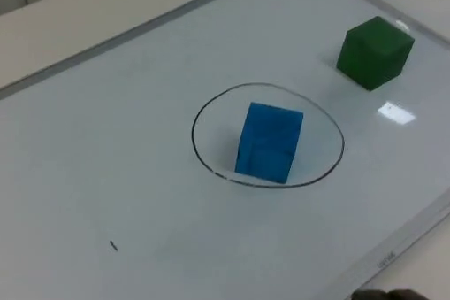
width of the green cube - 73 mm.
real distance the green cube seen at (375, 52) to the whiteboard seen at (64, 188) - 336 mm.
